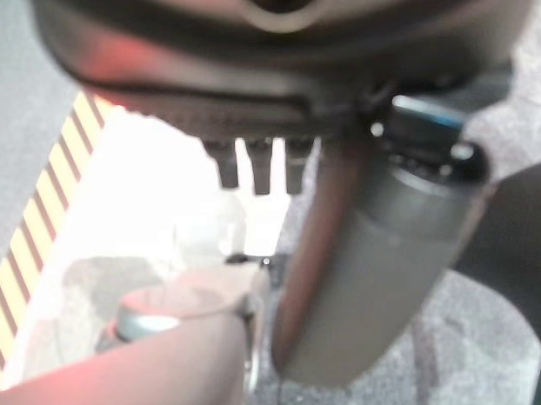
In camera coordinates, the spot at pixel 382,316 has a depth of 0.060 m.
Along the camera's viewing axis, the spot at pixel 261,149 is 0.135 m out.
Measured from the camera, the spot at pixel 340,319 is 0.063 m away.
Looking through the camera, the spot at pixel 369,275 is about 0.054 m away.
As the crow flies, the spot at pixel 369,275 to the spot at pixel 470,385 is 0.645 m.
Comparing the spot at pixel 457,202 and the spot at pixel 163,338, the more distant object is the spot at pixel 163,338.
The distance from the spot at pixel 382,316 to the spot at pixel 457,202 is 0.032 m.
